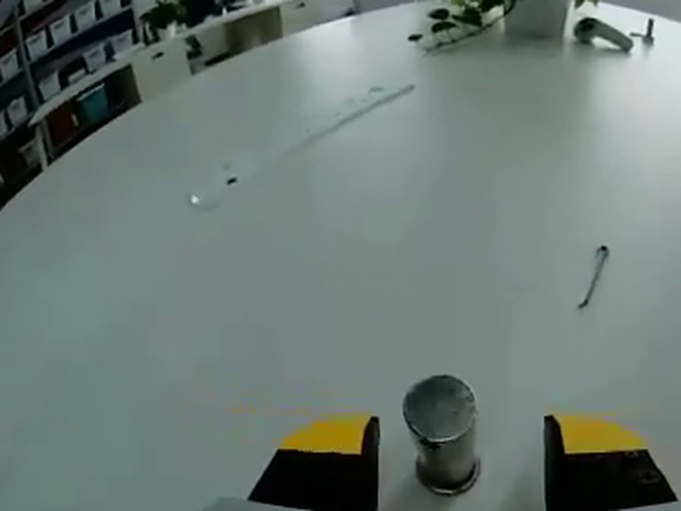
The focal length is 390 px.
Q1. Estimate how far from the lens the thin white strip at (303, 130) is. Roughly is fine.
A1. 39 cm

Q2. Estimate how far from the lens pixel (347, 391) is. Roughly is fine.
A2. 17 cm

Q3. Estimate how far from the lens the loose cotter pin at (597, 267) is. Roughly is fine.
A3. 18 cm

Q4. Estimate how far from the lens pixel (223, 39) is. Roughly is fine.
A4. 387 cm

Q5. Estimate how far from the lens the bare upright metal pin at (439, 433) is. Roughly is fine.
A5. 9 cm

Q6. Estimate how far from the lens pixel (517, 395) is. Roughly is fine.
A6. 15 cm

